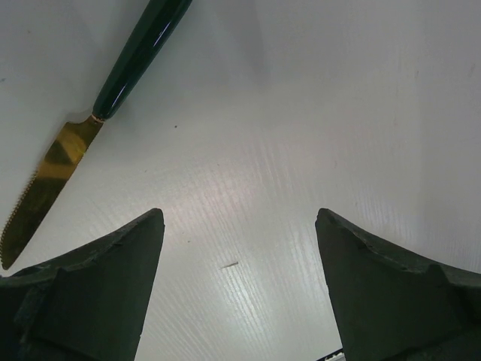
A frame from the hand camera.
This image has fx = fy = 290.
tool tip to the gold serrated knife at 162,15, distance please 10.2 centimetres
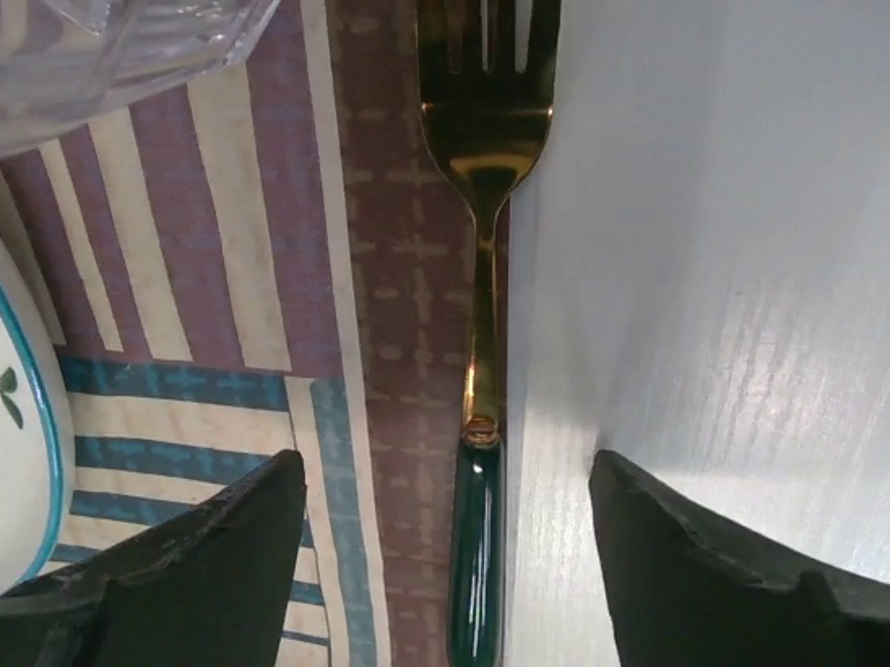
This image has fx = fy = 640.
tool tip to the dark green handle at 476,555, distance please 3.0 centimetres
